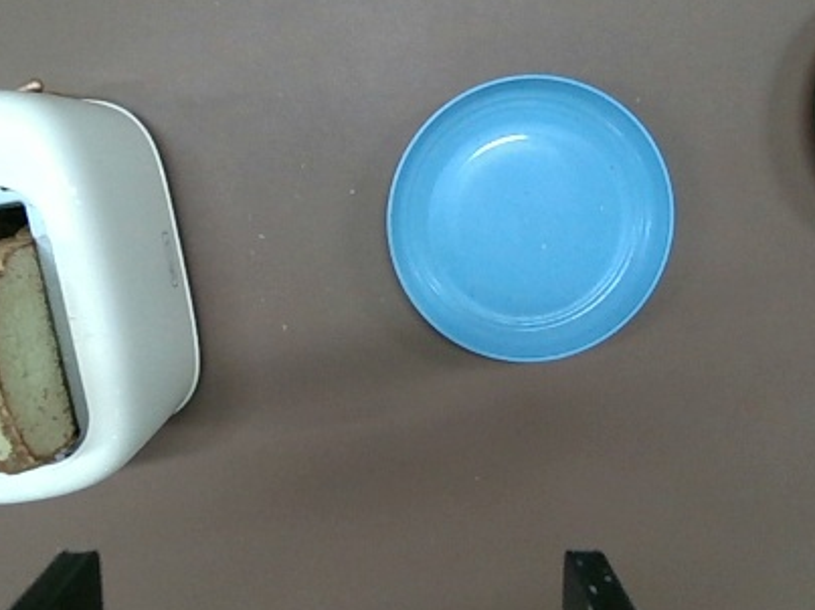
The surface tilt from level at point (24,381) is 85 deg.
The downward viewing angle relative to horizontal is 79 deg.
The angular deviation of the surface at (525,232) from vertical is 89 deg.
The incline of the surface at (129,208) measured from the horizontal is 89 deg.
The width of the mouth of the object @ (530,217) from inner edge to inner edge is 7.3 inches.
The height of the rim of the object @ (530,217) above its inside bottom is 0.7 inches.
